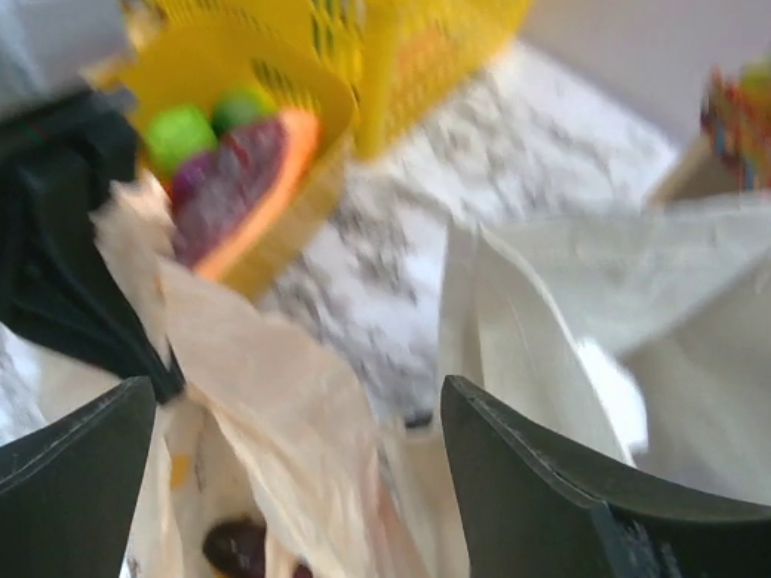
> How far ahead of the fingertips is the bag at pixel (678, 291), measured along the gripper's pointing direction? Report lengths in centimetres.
8.8
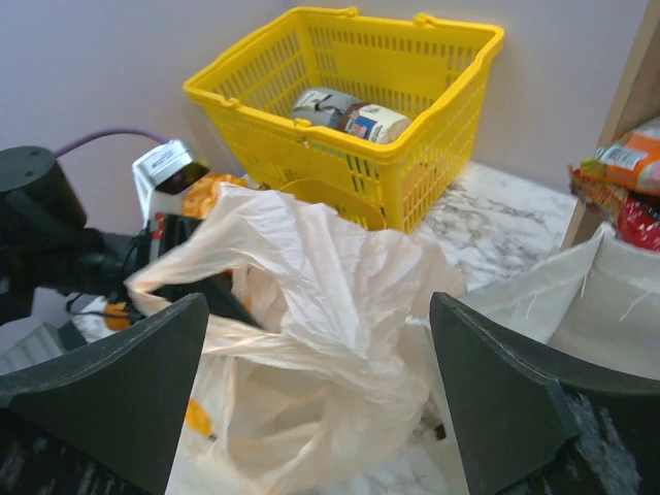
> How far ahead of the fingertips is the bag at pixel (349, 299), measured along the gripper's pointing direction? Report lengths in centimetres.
5.5
